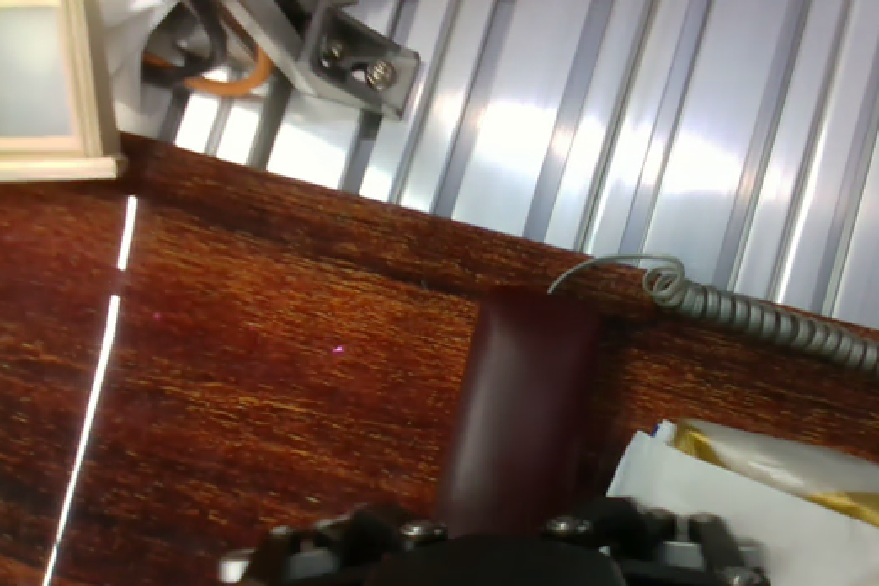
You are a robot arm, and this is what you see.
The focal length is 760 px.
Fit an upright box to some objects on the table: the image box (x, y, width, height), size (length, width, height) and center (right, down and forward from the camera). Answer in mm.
dark red case: [436, 288, 163, 249], [90, 47, 29], [31, 45, 285] mm

